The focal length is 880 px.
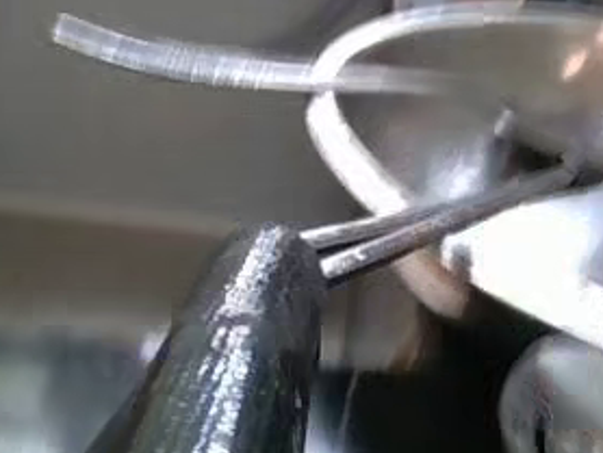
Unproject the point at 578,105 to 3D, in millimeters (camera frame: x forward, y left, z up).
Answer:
(250, -81, 35)

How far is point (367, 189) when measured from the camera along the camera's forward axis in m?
0.154

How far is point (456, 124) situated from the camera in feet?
0.748

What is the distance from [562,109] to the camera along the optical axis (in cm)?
24.8

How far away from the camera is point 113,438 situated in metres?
0.064

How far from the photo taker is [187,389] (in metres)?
0.066

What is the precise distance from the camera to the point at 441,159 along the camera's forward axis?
0.218 m

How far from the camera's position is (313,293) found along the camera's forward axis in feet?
0.282

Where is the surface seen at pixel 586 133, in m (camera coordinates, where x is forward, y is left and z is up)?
(0.240, -0.080, 0.026)

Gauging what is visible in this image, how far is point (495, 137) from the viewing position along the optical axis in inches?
9.06

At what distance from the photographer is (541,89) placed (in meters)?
0.251
